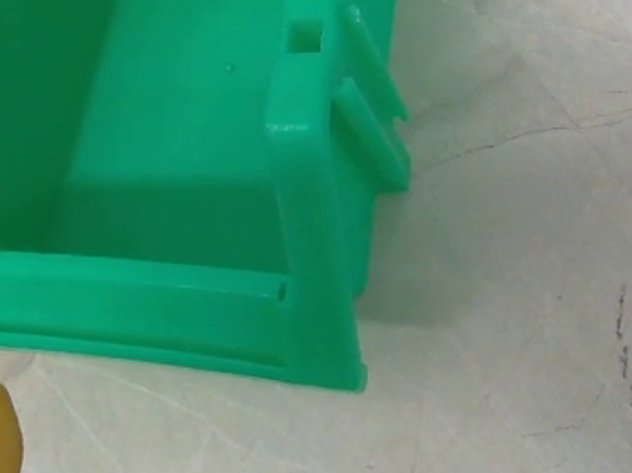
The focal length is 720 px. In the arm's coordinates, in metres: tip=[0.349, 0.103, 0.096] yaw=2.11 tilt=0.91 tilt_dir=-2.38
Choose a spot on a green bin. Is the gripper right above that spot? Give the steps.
Green bin: pixel (113, 39)
Where the gripper would land: (466, 440)
Error right in the picture: about -0.108 m
Error up in the picture: about 0.125 m
Picture right, in the arm's axes = (cos(yaw), sin(yaw)) = (cos(2.11), sin(2.11)) = (-0.513, 0.858)
Picture up, in the arm's axes = (-sin(yaw), cos(yaw)) = (-0.858, -0.513)
Move = error right * picture right + error up * picture up = -0.108 * (-0.513, 0.858) + 0.125 * (-0.858, -0.513) = (-0.052, -0.157) m
Target = tip + move = (0.349, 0.103) + (-0.052, -0.157) = (0.297, -0.054) m
Distance to move = sqrt((-0.052)^2 + (-0.157)^2) = 0.165 m
Lined up (within 0.02 m)? 0.165 >= 0.02, so no
